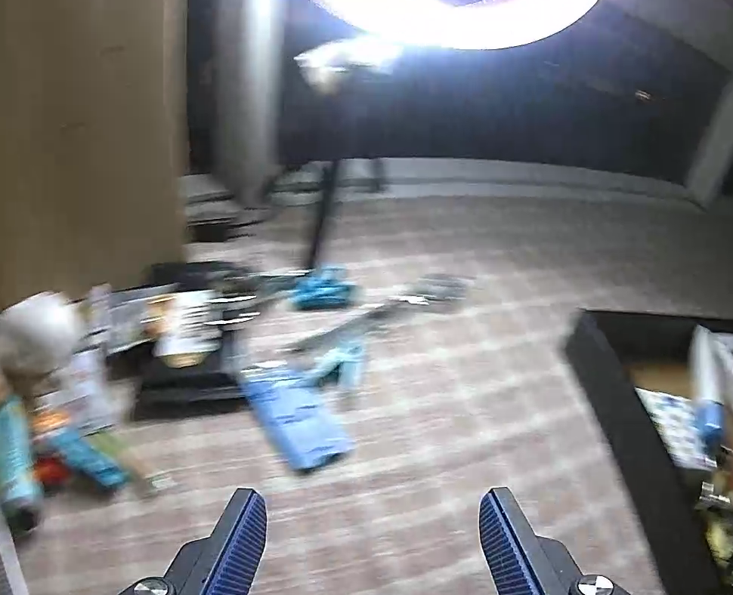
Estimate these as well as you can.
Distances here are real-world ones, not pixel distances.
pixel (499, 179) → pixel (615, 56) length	287 millimeters
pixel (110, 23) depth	262 millimeters
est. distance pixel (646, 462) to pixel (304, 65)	397 millimeters
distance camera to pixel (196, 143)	460 millimeters
